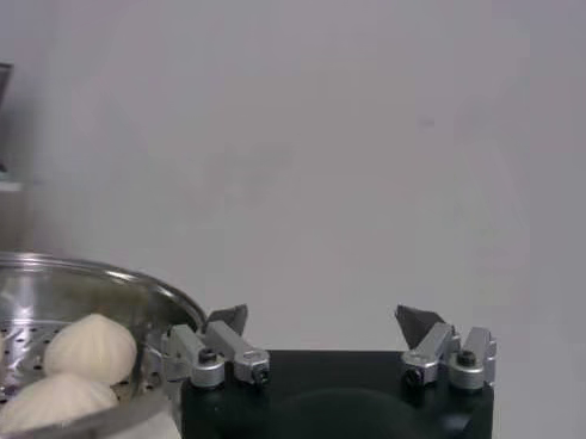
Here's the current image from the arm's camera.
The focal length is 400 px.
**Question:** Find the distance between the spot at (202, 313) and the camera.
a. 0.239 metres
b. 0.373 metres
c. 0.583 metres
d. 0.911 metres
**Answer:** b.

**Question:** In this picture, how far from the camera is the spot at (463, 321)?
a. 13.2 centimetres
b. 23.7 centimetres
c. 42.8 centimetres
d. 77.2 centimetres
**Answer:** c.

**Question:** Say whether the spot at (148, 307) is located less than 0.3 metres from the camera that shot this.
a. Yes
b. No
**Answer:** b.

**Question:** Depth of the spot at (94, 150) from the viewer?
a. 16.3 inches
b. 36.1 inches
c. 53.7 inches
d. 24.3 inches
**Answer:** b.

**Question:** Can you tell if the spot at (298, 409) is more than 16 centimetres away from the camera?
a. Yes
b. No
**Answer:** b.

